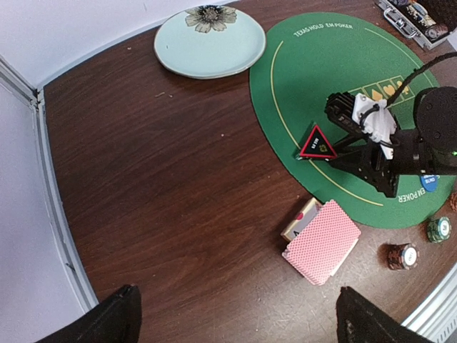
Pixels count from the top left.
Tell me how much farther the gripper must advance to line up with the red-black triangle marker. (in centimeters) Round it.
26 centimeters
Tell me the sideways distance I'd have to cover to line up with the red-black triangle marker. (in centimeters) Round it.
12 centimeters to the right
